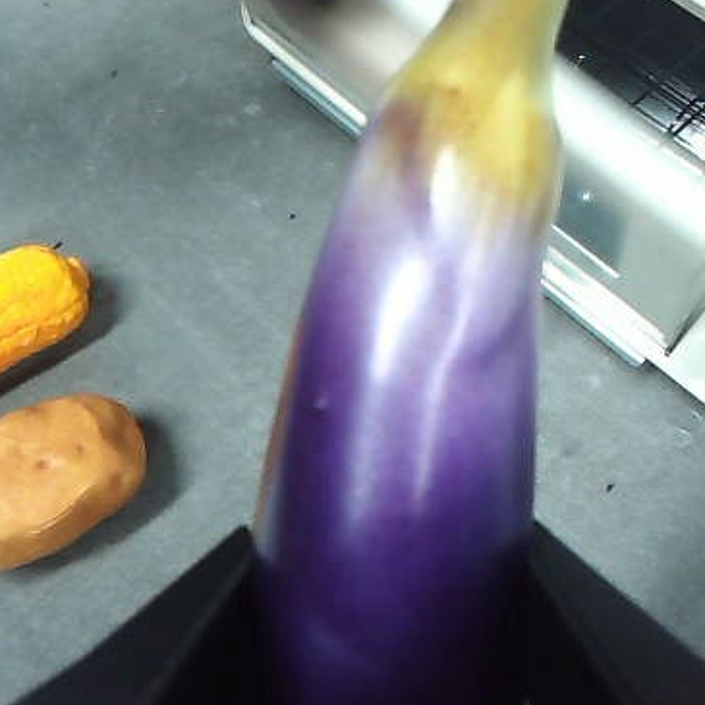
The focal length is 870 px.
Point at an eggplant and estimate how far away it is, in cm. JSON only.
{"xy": [393, 524], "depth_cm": 9.7}
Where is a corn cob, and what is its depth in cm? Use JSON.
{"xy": [24, 298], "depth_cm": 40.0}
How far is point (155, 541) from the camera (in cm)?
38.3
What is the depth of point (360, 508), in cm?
9.7
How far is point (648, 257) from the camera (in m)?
0.371
